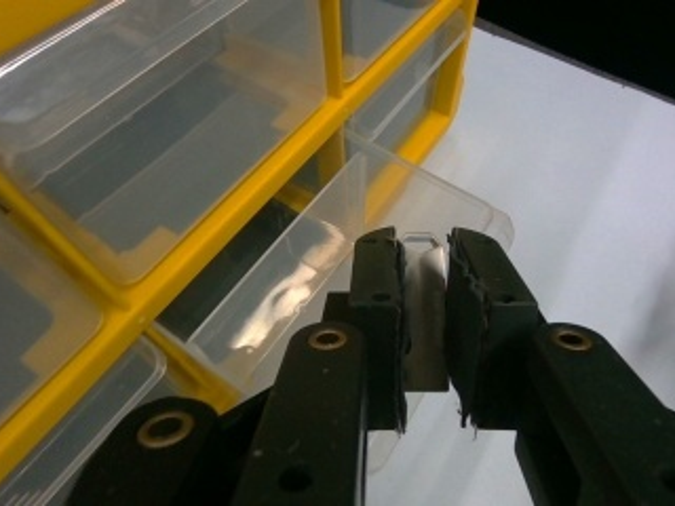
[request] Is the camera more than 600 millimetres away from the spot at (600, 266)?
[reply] No.
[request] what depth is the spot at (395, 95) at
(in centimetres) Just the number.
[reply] 23.6
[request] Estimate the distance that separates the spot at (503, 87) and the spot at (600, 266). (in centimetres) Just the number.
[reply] 18.0
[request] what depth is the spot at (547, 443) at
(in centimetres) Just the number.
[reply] 6.6
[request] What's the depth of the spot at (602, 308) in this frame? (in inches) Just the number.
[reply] 10.7
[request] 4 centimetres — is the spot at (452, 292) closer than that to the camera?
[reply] No.
